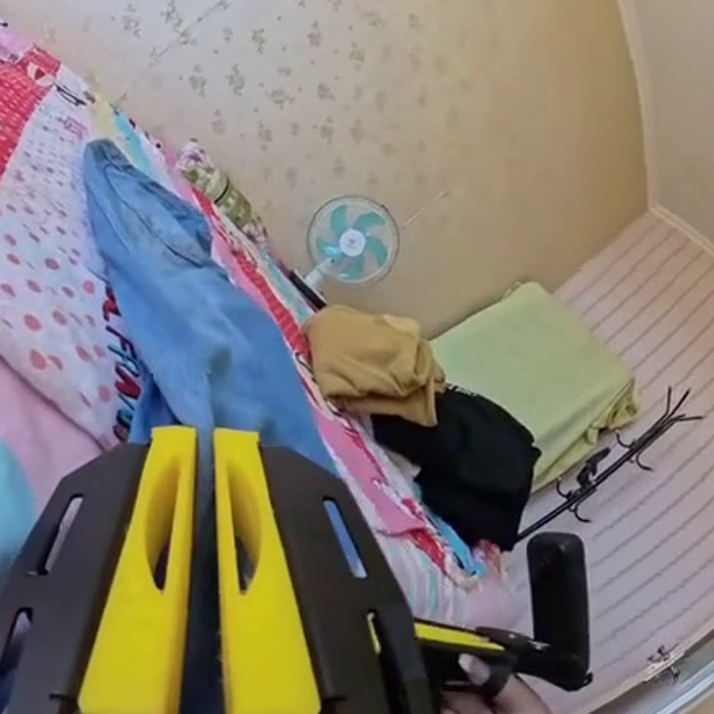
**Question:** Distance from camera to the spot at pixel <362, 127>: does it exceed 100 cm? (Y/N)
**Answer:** Y

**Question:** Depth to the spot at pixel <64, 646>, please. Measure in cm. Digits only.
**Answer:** 5.1

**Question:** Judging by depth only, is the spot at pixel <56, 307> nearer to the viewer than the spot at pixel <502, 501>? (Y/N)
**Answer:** Y

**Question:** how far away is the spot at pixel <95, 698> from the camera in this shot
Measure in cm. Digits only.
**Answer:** 4.6

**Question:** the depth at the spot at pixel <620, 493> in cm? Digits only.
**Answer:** 251.7

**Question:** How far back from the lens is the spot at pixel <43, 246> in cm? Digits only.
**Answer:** 28.2

